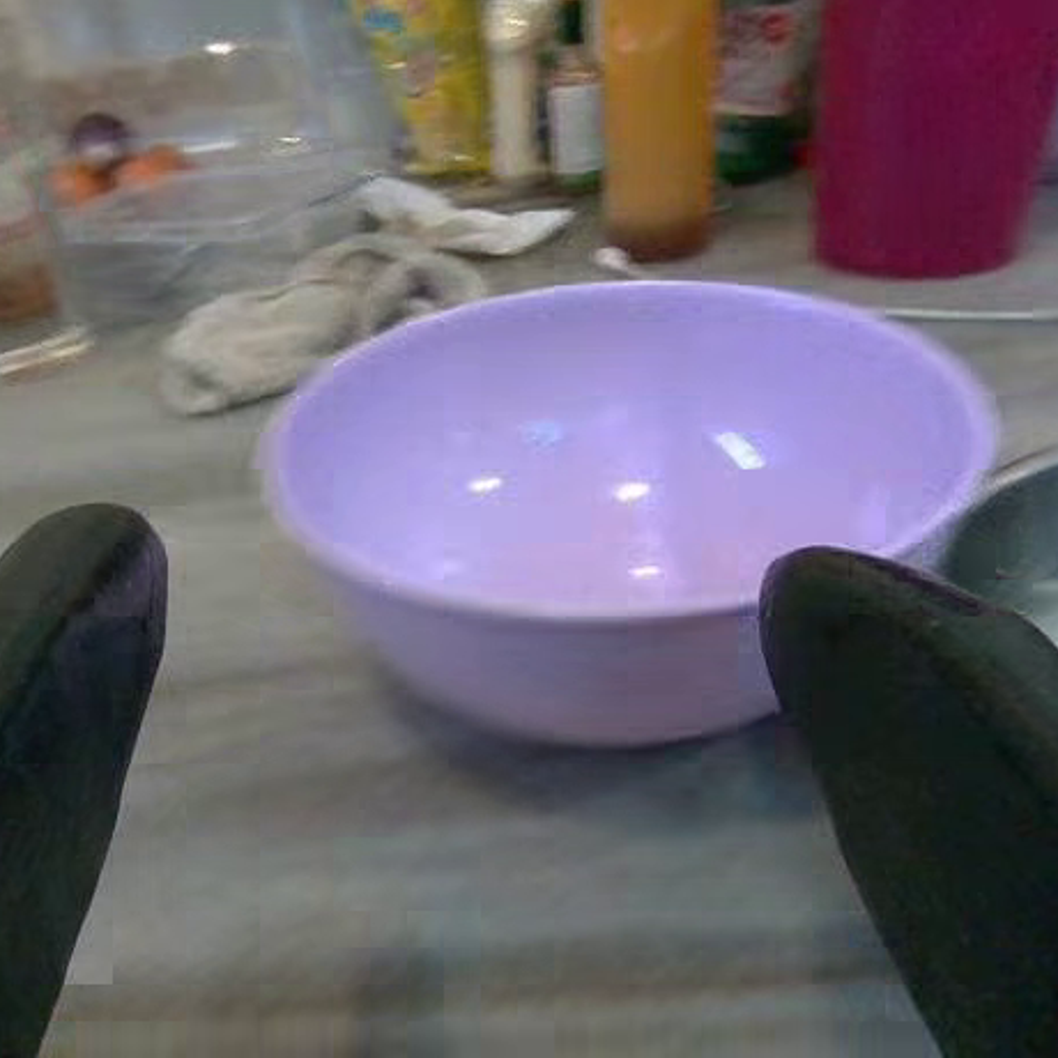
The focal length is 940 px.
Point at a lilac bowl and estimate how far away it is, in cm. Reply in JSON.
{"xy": [624, 495], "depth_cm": 24.2}
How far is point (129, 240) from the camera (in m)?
0.443
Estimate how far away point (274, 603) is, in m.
0.254
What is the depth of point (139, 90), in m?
0.579
